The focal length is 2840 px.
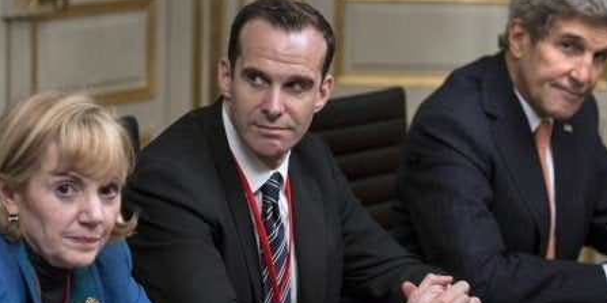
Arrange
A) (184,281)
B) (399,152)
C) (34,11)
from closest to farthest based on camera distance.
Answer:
(184,281) < (399,152) < (34,11)

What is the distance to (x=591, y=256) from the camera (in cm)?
1070

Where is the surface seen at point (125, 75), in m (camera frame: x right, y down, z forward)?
(-0.62, -0.27, 9.97)

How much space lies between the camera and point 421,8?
1049 cm

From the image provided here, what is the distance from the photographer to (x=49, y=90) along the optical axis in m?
4.34

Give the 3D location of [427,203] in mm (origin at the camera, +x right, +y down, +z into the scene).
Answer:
(266, 111, 6127)

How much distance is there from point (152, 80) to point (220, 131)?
4.93 metres

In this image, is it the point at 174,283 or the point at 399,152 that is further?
the point at 399,152

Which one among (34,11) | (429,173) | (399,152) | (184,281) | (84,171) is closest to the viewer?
(84,171)

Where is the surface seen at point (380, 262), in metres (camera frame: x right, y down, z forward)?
(0.16, 0.22, 5.74)

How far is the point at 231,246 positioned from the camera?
515 centimetres

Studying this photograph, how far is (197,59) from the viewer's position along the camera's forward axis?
10463mm

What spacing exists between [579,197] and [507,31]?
0.42 m

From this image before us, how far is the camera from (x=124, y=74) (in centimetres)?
996

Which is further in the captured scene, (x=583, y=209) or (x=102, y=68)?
(x=102, y=68)

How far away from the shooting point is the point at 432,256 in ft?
20.2

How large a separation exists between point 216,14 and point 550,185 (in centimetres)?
402

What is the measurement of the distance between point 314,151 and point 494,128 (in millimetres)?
692

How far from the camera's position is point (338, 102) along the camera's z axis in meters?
6.98

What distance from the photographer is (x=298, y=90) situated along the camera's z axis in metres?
5.25

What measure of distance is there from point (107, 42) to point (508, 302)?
4285 mm

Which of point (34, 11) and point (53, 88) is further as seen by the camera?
point (34, 11)

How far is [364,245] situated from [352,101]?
1346mm
